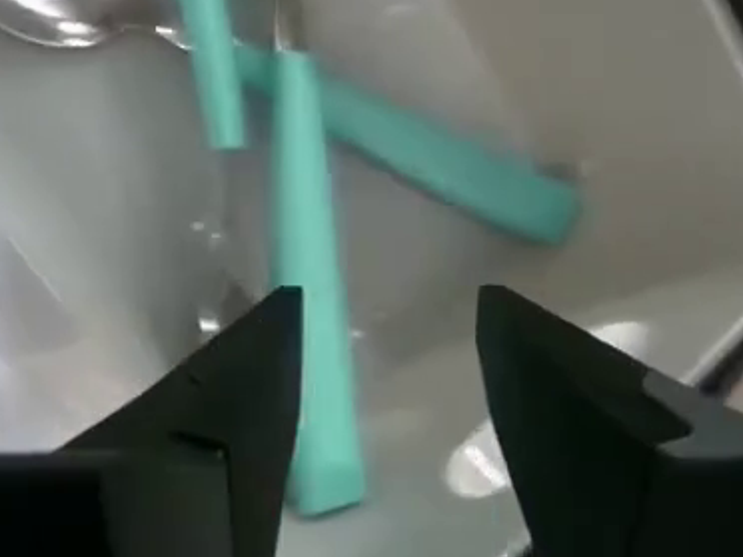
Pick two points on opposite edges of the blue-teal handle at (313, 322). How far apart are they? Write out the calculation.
Physical size ≈ 10.9 cm
Opposite edges: (290, 53), (330, 509)
Apparent size = sqrt((330 - 290)^2 + (509 - 53)^2) = 458 px
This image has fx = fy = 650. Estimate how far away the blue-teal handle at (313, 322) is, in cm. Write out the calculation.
Distance = focal length * physical size / apparent size = 650 * 10.9 / 458 = 15.5 cm
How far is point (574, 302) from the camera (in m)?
0.181
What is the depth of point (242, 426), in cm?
6.5
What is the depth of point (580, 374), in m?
0.074
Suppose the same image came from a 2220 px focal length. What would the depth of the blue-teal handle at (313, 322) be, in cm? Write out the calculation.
Distance = focal length * physical size / apparent size = 2220 * 10.9 / 458 = 52.8 cm
